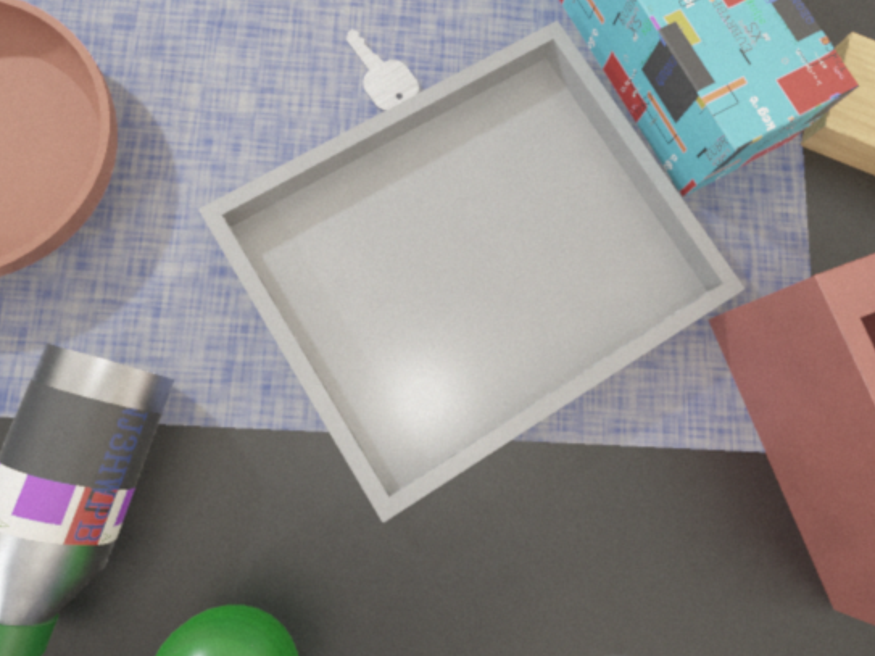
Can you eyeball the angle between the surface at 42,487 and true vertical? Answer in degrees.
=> 79
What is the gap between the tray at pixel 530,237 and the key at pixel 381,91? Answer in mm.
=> 6
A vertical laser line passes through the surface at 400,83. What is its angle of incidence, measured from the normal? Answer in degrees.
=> 0
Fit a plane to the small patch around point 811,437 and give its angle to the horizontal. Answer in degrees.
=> 90
